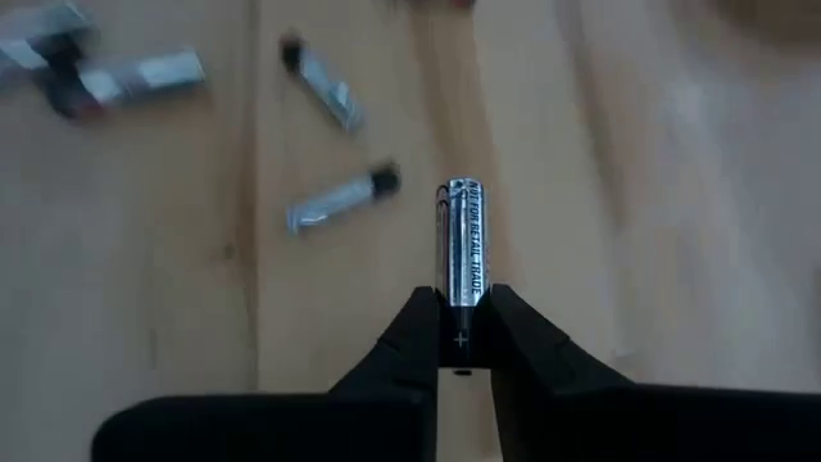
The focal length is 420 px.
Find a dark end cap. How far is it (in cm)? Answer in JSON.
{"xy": [289, 42], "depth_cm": 16.5}
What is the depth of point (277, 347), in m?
0.14
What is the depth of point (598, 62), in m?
0.20
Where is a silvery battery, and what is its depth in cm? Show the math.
Position in the image: (463, 282)
Edge pixels: (462, 179), (462, 307)
Span in the image = 307 - 179 = 128 px
Physical span ≈ 3.4 cm
Distance = focal length * physical span / span in the image = 420 * 3.4 / 128 = 11.2 cm
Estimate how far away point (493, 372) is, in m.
0.09
